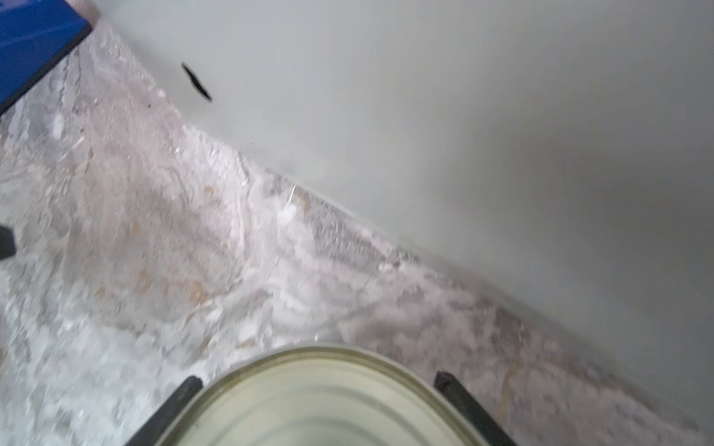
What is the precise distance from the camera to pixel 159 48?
0.14 m

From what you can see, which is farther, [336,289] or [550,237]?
[336,289]

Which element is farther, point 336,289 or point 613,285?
point 336,289

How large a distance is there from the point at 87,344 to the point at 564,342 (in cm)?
27.1

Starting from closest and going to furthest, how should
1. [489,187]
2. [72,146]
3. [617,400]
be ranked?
[489,187]
[617,400]
[72,146]

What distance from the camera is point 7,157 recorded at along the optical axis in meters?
0.23

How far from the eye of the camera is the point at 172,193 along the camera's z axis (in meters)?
0.21

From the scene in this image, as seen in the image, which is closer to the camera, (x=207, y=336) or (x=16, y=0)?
(x=207, y=336)

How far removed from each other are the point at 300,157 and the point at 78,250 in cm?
19.0

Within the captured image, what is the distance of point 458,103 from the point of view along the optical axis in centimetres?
7.4

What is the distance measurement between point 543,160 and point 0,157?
422 millimetres

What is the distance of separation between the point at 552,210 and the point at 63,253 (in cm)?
29.5

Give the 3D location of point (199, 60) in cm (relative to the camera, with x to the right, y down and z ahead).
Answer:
(-7.4, -7.1, 12.9)

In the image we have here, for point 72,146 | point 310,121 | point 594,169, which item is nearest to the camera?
point 594,169

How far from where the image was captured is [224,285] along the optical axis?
0.18m

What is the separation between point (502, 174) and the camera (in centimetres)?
8.6

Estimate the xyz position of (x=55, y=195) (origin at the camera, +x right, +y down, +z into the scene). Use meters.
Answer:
(-0.255, -0.022, 0.214)

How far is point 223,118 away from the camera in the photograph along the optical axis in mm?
174

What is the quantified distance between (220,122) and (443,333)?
17.8cm

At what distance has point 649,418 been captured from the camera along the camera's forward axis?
5.88 inches

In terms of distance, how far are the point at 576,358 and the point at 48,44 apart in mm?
502

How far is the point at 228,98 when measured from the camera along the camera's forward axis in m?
0.14

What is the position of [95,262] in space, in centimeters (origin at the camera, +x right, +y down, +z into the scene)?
(-19.1, 2.7, 19.0)
